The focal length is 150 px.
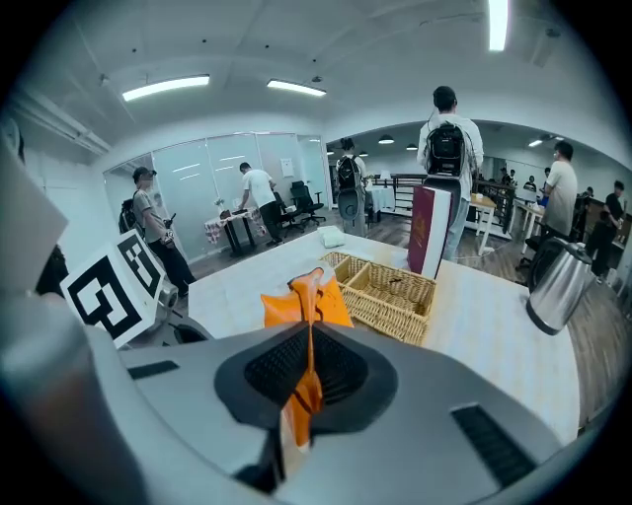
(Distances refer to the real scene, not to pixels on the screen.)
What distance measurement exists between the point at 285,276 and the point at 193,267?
114.21 inches

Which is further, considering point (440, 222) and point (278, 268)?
point (278, 268)

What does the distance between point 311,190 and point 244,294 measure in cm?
404.3

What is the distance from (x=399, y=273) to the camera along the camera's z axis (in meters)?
0.34

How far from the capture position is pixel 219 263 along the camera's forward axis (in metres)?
2.38

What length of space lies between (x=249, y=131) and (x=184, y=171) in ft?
5.29

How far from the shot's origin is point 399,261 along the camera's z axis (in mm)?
512

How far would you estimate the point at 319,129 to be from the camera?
365.4 centimetres

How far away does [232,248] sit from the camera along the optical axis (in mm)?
2758

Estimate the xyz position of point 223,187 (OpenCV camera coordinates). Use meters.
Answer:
(-1.859, -1.269, 2.631)

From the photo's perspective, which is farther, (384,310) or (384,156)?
(384,156)

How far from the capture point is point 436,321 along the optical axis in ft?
0.90

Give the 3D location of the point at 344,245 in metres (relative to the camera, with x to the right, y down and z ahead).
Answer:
(0.138, -0.024, 0.698)

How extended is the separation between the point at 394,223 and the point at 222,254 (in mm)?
3642

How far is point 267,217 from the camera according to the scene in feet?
8.19

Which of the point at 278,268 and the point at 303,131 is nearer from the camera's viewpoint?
the point at 278,268

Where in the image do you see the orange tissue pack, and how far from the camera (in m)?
[299,301], 0.115 m

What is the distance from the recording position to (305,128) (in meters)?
3.40
